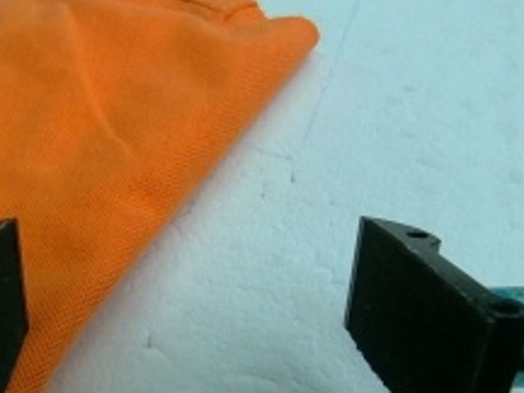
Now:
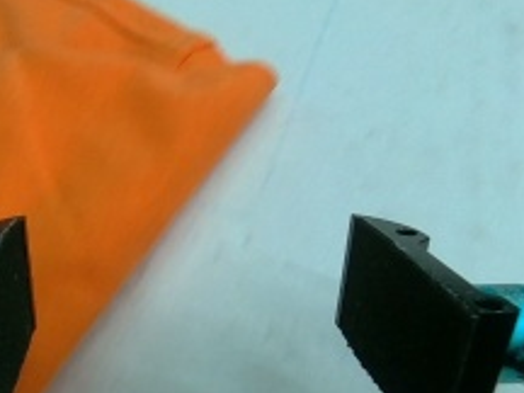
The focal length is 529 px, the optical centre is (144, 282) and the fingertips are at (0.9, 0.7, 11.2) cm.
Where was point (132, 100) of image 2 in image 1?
[181, 46]
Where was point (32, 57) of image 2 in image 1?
[83, 6]
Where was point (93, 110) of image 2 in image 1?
[144, 54]
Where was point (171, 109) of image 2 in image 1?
[219, 55]
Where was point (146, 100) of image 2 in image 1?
[195, 47]
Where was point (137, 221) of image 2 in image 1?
[192, 151]
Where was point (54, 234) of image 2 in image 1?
[113, 158]
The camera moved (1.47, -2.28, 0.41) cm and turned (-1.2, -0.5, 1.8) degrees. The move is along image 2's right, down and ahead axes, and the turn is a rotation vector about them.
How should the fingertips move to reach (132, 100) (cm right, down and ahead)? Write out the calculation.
Match in image 1: (181, 46)
Lens distortion: small
Corrected for the turn = (181, 46) rotated by (1.2, 0.5, -1.8) degrees = (178, 31)
Shift in y = 31 − 100 = -69 px
Pixels from centre = 31 − 282 = -251 px
Depth = (focal length × move down − pixels from centre × move ahead) / shift = (529 × (-2.28) − (-251) × 0.41) / (-69) = (-1206.12 − (-102.91)) / (-69) = -1103.21 / (-69) = 16.0 cm
Right of the camera = (x − centre x) × depth / focal length = (132 − 144) × 16.0 / 529 = -0.4 cm
Down from the camera = (y − centre y) × depth / focal length = (100 − 282) × 16.0 / 529 = -5.5 cm
Offset = (right, down, depth) − fingertips = (-0.4, -5.5, 16.0) − (0.9, 0.7, 11.2) = (-1.3, -6.2, 4.8) cm
Between the fingers? no
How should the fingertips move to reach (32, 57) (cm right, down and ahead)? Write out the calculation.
Match in image 1: (83, 6)
Lens distortion: small
Corrected for the turn = (83, 6) rotated by (1.2, 0.5, -1.8) degrees = (78, -6)
Shift in y = -6 − 57 = -63 px
Pixels from centre = -6 − 282 = -288 px
Depth = (focal length × move down − pixels from centre × move ahead) / shift = (529 × (-2.28) − (-288) × 0.41) / (-63) = (-1206.12 − (-118.08)) / (-63) = -1088.04 / (-63) = 17.3 cm
Right of the camera = (x − centre x) × depth / focal length = (32 − 144) × 17.3 / 529 = -3.7 cm
Down from the camera = (y − centre y) × depth / focal length = (57 − 282) × 17.3 / 529 = -7.4 cm
Offset = (right, down, depth) − fingertips = (-3.7, -7.4, 17.3) − (0.9, 0.7, 11.2) = (-4.6, -8.1, 6.1) cm
Between the fingers? no
